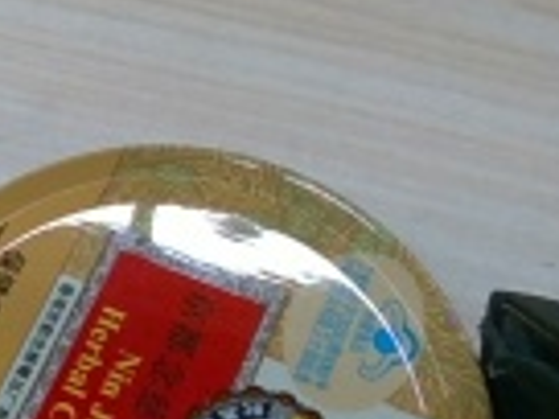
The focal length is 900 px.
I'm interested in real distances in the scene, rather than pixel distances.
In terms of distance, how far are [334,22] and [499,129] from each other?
0.100 feet

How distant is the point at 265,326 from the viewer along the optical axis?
10.0 cm

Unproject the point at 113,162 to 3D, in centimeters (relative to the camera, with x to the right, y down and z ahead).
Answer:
(-2.0, -0.6, 10.8)

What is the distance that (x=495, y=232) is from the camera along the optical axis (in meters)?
0.14

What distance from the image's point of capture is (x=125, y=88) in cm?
14.2

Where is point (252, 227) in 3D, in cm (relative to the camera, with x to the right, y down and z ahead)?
(-0.3, 0.2, 10.6)

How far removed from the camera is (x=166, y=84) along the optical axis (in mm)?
143

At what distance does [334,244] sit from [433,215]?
3.4 cm

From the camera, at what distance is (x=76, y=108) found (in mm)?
139

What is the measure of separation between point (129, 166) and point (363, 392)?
38mm

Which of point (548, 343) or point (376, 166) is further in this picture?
point (376, 166)

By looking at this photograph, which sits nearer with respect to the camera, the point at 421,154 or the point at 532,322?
the point at 532,322

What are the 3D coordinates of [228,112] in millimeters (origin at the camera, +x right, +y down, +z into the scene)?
(-8, -15, 141)

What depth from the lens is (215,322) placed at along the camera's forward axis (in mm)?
99

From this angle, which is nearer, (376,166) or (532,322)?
(532,322)

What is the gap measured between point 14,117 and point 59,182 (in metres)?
0.04

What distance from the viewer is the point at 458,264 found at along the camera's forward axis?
0.13m

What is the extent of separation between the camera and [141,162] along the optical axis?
10.8 cm

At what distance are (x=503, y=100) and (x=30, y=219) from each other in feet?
0.25

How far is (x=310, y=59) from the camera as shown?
0.484 feet
